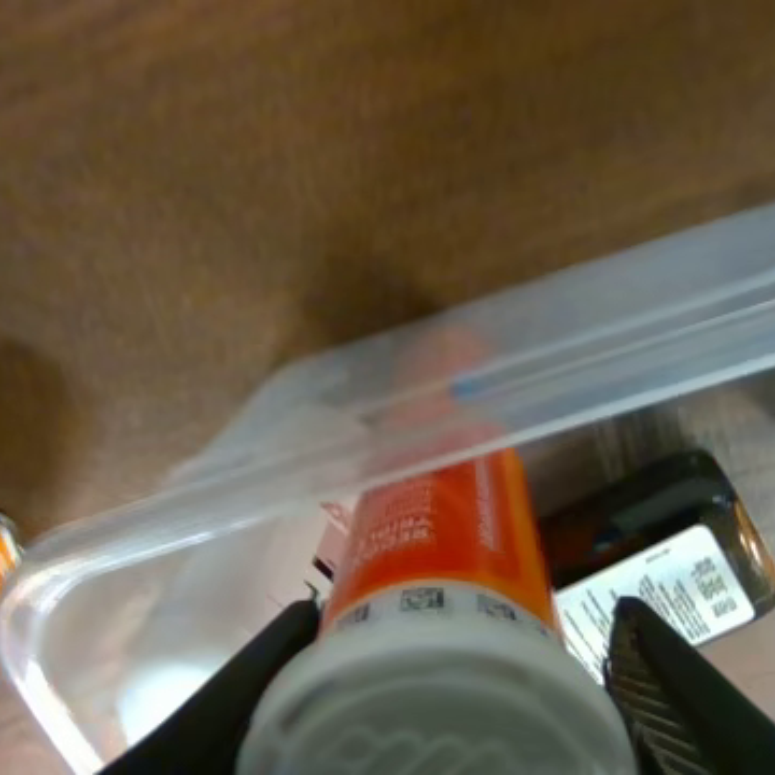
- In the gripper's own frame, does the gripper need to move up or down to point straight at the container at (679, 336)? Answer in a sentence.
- For pointing at the container at (679, 336), the required vertical shift in the tool frame is up.
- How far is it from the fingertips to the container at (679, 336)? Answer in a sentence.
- The fingertips are 50 mm from the container at (679, 336).
